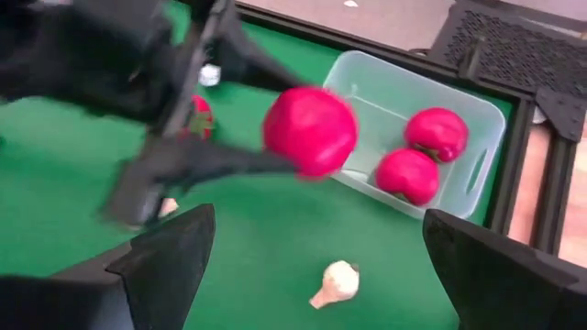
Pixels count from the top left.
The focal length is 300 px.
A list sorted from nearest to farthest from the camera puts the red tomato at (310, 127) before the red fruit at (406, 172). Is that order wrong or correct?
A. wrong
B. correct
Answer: B. correct
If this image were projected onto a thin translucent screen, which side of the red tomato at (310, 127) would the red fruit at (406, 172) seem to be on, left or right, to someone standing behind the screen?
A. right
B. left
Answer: B. left
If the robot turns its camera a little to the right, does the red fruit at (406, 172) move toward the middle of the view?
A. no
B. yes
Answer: B. yes
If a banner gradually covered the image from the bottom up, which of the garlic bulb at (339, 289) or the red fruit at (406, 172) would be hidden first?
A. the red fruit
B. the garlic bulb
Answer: B. the garlic bulb
